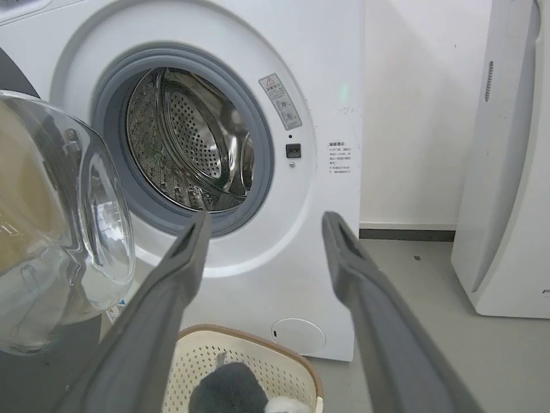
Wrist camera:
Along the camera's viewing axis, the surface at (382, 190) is 941mm out.
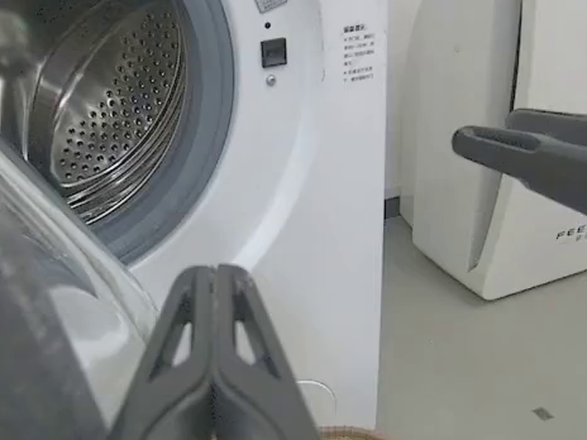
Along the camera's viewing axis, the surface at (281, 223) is 559mm out.
